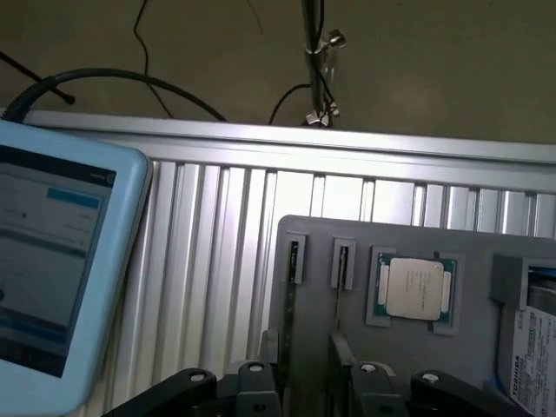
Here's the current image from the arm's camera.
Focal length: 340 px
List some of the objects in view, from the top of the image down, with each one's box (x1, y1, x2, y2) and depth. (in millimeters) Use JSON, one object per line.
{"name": "metal pole", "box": [301, 0, 324, 116], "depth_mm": 391}
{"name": "light blue tablet", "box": [0, 122, 151, 416], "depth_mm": 270}
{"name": "gray plastic tray", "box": [269, 216, 556, 415], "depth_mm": 247}

